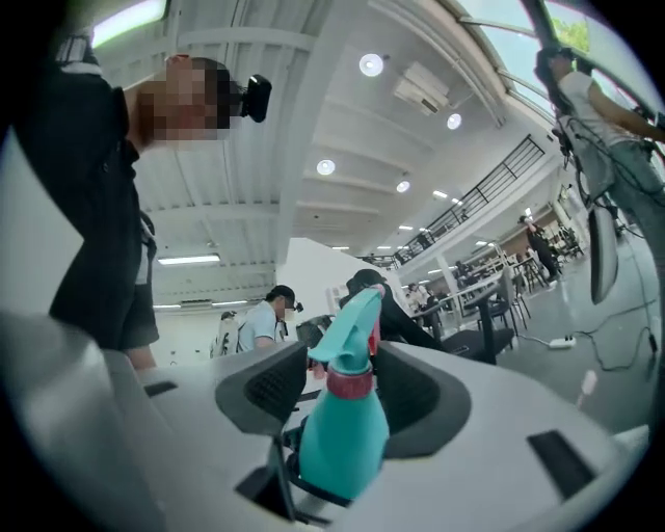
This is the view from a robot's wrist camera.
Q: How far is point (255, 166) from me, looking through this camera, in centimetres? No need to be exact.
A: 145 cm
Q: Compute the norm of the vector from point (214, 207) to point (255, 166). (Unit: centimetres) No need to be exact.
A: 82 cm
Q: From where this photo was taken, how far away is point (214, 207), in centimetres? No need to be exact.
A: 170 cm
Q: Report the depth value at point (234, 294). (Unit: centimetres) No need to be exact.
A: 436 cm
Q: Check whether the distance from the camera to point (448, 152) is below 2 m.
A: No
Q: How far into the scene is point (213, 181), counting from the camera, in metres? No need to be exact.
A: 1.42 m
